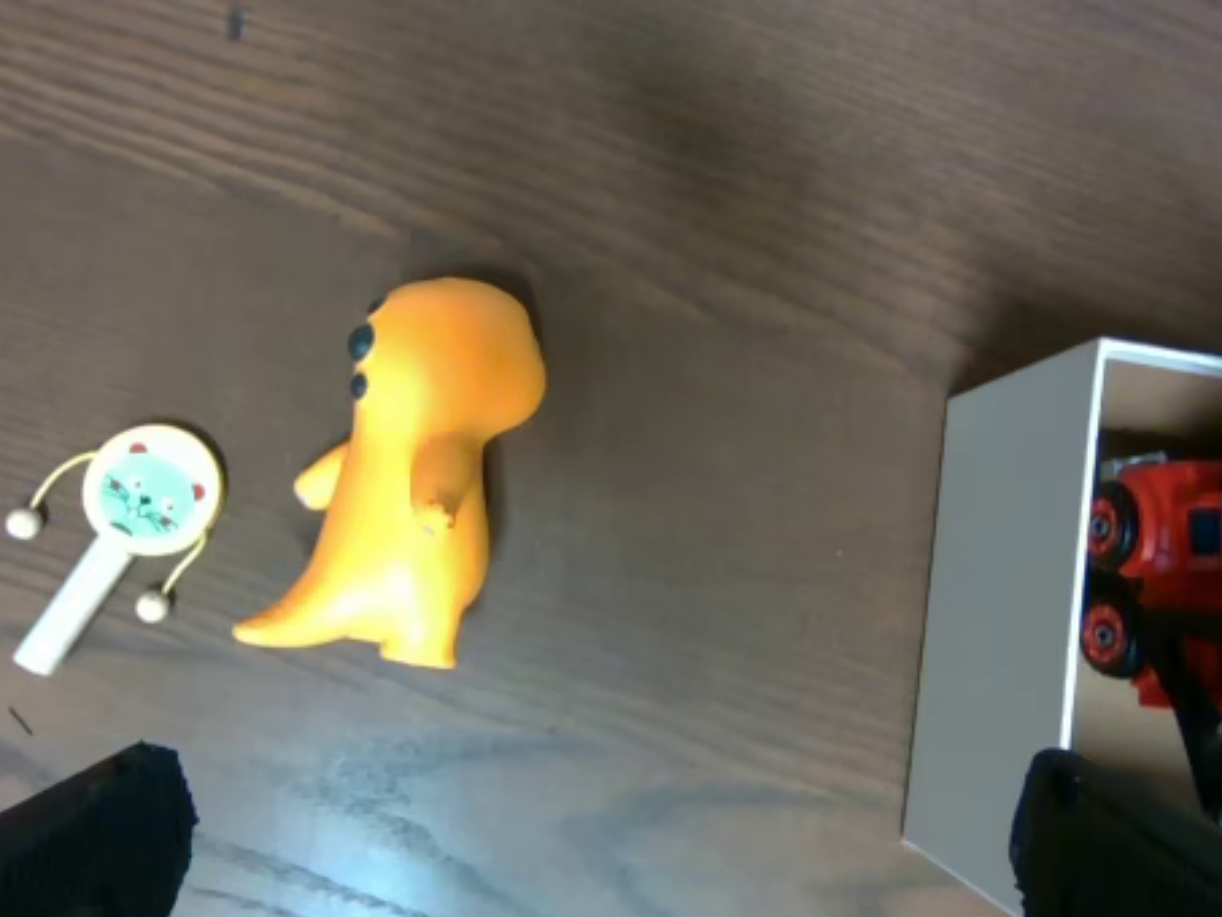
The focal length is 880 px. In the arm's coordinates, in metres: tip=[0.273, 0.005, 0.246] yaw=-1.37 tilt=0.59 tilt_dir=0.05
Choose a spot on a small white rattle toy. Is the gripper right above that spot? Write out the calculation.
Small white rattle toy: at (155, 476)
Where the gripper would land: (518, 654)
Gap right in the picture ≈ -0.141 m
Gap up in the picture ≈ 0.066 m
Picture right, in the arm's axes = (cos(yaw), sin(yaw)) = (cos(-1.37), sin(-1.37)) = (0.199, -0.980)
Picture up, in the arm's axes = (-sin(yaw), cos(yaw)) = (0.980, 0.199)
Move = gap right × picture right + gap up × picture up = -0.141 × (0.199, -0.980) + 0.066 × (0.980, 0.199) = (0.037, 0.151) m
Goal = tip + move = (0.273, 0.005) + (0.037, 0.151) = (0.310, 0.156) m
Distance to move = √(0.037² + 0.151²) = 0.155 m
Lined up (within 0.02 m)? 0.155 ≥ 0.02, so no
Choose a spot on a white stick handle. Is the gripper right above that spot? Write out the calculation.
White stick handle: at (93, 578)
Where the gripper would land: (518, 654)
Gap right in the picture ≈ -0.160 m
Gap up in the picture ≈ 0.026 m
Picture right, in the arm's axes = (cos(yaw), sin(yaw)) = (cos(-1.37), sin(-1.37)) = (0.199, -0.980)
Picture up, in the arm's axes = (-sin(yaw), cos(yaw)) = (0.980, 0.199)
Move = gap right × picture right + gap up × picture up = -0.160 × (0.199, -0.980) + 0.026 × (0.980, 0.199) = (-0.006, 0.162) m
Goal = tip + move = (0.273, 0.005) + (-0.006, 0.162) = (0.267, 0.167) m
Distance to move = √((-0.006)² + 0.162²) = 0.162 m
Lined up (within 0.02 m)? 0.162 ≥ 0.02, so no
